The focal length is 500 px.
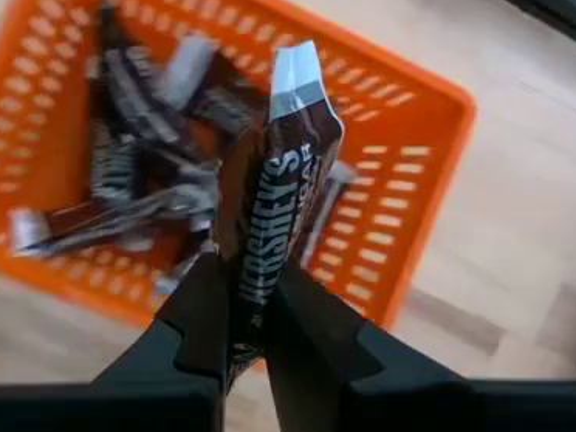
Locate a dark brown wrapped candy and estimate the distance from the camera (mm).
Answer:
(279,188), 68 mm

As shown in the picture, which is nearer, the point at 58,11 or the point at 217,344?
the point at 217,344

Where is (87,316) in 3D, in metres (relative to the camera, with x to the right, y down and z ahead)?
(-0.084, 0.043, 0.203)

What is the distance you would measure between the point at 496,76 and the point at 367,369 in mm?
219

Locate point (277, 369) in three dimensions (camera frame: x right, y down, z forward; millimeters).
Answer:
(-2, 27, 91)

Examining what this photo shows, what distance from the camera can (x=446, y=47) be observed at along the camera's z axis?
0.241m

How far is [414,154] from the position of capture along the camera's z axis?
0.644 feet

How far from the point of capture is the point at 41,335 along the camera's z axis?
0.648 ft

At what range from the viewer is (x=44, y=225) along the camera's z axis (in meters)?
0.155

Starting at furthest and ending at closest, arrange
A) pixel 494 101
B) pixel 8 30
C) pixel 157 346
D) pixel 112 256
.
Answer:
pixel 494 101 > pixel 112 256 > pixel 8 30 > pixel 157 346

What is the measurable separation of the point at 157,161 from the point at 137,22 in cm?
5.4

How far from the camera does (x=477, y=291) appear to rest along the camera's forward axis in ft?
0.835

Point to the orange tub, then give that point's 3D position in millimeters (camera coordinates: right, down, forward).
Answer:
(384,124), at (37, -36, 205)

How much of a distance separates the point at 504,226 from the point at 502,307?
39 mm

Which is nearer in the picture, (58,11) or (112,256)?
(58,11)

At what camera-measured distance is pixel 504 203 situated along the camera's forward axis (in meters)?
0.255

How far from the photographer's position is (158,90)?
0.181 meters

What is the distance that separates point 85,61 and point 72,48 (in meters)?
0.011

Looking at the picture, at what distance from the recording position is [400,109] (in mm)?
194
